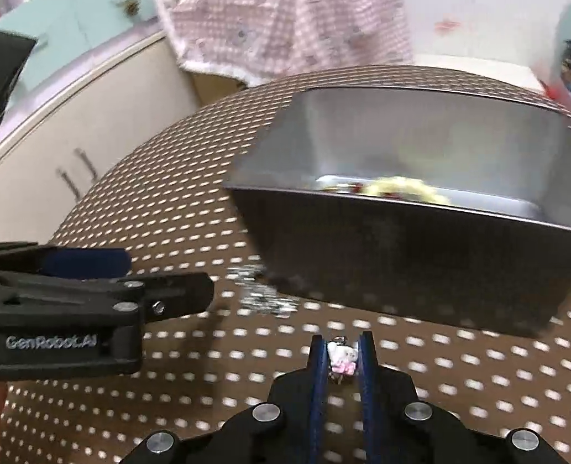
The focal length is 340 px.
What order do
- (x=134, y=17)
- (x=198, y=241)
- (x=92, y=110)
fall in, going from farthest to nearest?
(x=134, y=17) > (x=92, y=110) > (x=198, y=241)

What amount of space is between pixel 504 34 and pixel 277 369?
1.580m

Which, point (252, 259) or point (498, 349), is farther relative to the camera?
point (252, 259)

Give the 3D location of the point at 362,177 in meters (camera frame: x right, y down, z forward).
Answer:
(0.050, -0.036, 0.220)

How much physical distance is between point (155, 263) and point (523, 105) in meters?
0.238

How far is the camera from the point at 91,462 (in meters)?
0.129

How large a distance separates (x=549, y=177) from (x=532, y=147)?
1.9cm

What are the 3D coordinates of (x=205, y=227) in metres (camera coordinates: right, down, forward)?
(-0.055, -0.004, 0.231)

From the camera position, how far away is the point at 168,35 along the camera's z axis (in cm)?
86.6

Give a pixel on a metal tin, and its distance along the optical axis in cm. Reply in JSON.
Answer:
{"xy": [418, 252], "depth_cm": 11.4}

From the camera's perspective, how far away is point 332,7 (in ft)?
2.539

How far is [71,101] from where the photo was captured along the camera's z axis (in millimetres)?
678

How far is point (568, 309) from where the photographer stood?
0.396 ft

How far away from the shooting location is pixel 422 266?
0.388 ft

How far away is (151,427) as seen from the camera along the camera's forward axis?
0.139 meters

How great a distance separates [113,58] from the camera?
77.3cm

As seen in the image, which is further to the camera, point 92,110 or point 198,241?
point 92,110

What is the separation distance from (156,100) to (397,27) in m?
0.893
